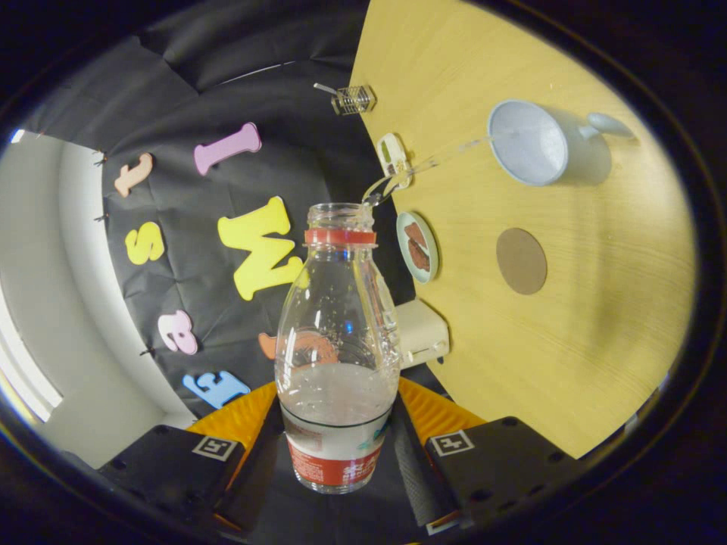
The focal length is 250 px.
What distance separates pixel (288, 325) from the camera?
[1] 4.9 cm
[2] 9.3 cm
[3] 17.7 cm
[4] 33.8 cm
2
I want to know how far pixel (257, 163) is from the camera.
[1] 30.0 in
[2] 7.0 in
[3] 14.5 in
1
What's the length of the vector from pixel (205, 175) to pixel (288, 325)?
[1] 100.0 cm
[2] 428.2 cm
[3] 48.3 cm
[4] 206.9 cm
1
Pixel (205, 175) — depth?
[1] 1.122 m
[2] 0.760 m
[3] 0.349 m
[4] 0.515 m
2
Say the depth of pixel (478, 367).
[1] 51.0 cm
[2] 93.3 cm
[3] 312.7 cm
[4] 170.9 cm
1
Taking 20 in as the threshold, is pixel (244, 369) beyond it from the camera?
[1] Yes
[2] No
1
